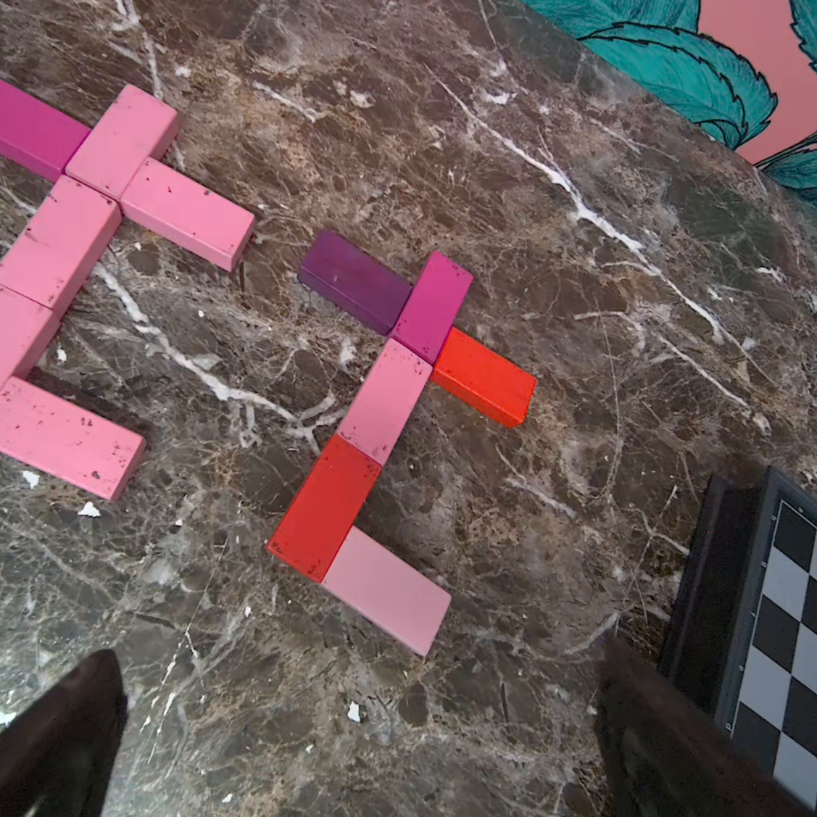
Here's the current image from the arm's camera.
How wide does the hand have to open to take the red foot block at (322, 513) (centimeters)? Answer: Just about 3.0 cm.
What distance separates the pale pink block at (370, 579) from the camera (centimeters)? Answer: 23.4 cm, roughly.
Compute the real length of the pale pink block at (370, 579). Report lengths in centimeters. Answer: Approximately 6.0 cm.
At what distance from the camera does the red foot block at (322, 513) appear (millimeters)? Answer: Depth: 236 mm.
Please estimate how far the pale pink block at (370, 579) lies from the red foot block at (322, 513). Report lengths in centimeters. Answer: Approximately 3.7 cm.
